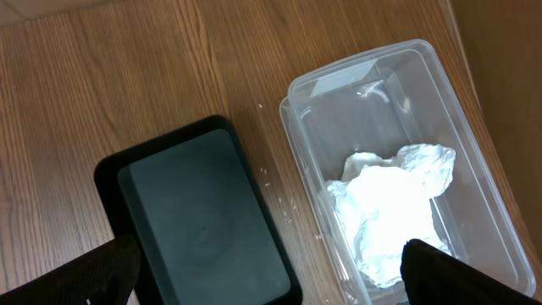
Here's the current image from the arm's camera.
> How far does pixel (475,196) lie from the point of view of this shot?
around 33.1 cm
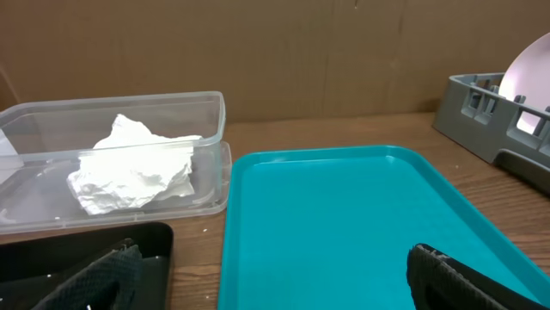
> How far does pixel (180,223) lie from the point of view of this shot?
around 34.6 cm
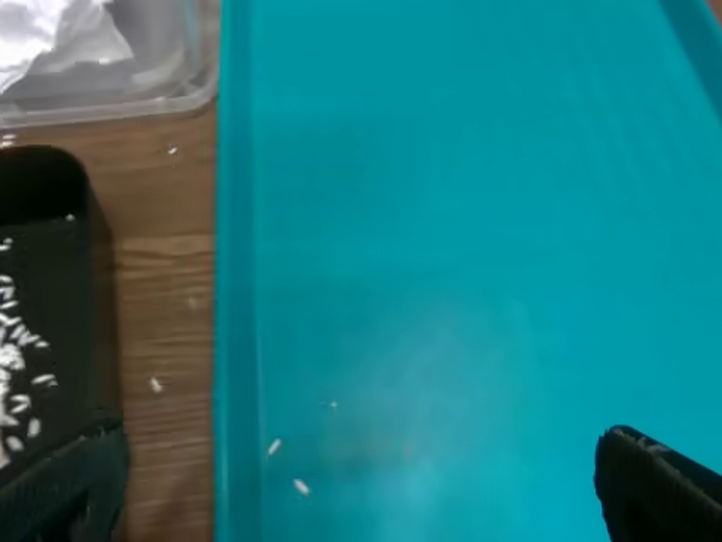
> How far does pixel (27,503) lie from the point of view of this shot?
around 6.8 cm
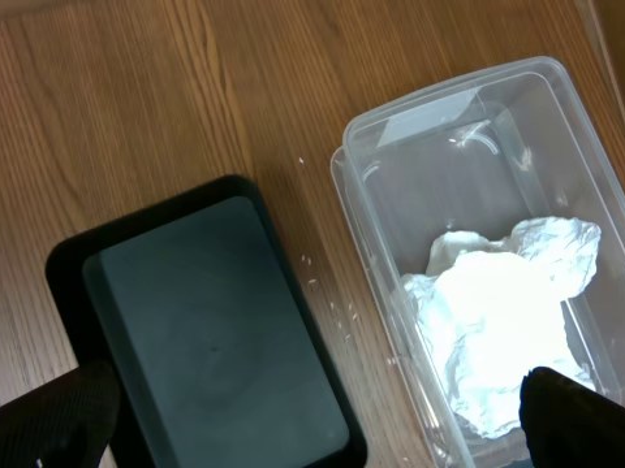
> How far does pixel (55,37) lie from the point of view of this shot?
around 41.7 cm
